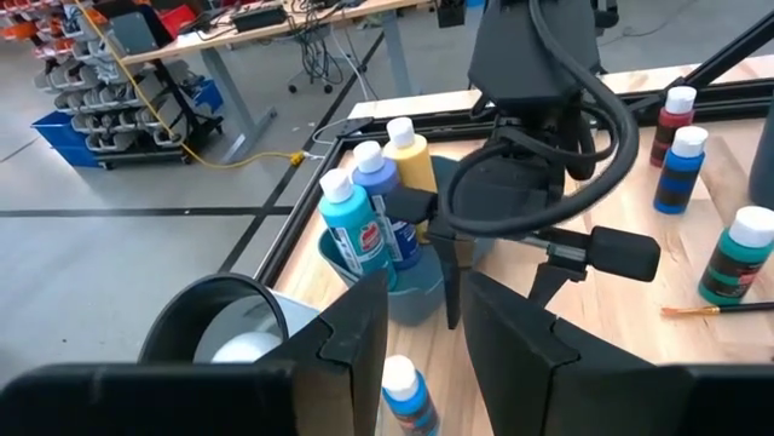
What would the blue paint bottle at column 683, row 161 measure tip to tip? -> About 101 mm.
Camera-wise, the yellow bottle at column 406, row 150 or the teal bottle at column 745, row 242, which is closer? -> The teal bottle.
Can you measure the blue paint bottle at column 683, row 161 to the yellow bottle at column 406, row 150? -> About 293 mm.
